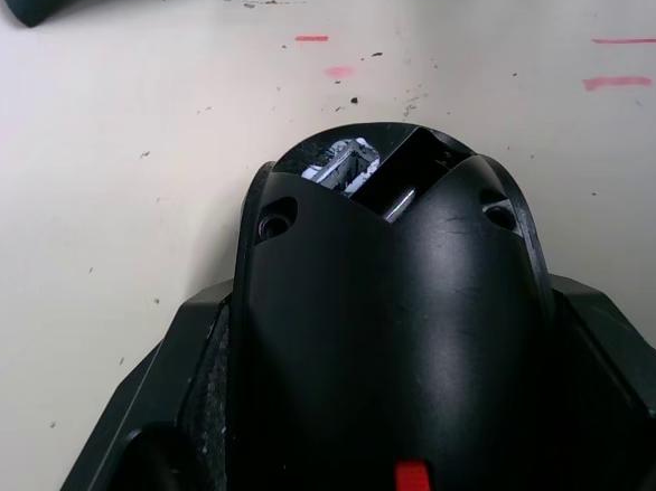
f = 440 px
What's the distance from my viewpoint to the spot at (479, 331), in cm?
Maybe 7cm.
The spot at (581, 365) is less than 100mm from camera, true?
Yep.
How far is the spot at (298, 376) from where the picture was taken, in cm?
I'd estimate 7cm.
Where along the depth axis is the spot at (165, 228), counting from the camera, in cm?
Approximately 12cm.
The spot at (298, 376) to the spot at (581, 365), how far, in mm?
46mm or so.
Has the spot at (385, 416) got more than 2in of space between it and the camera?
Yep.
